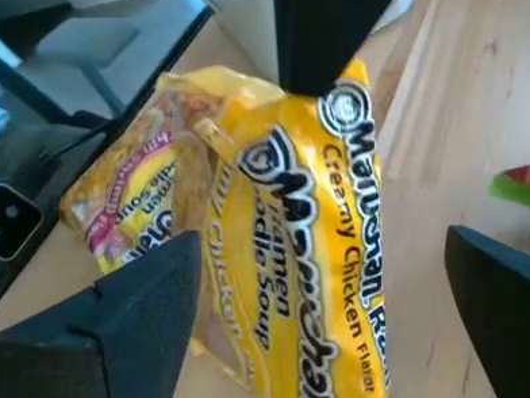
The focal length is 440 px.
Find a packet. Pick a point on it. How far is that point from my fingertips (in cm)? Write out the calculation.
Where the fingertips would meet: at (328, 244), depth ≈ 10.9 cm
Packet: at (242, 161), depth ≈ 13.3 cm
Ahead = object depth - fingertip depth = 13.3 - 10.9 = 2.4 cm
Right of the fingertips ≈ -2.4 cm
Down from the fingertips ≈ -2.1 cm
Distance = √(ahead² + right² + down²) = √(2.4² + (-2.4)² + (-2.1)²) = 4.0 cm
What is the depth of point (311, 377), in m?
0.138
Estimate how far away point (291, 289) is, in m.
0.139
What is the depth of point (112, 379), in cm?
6.2
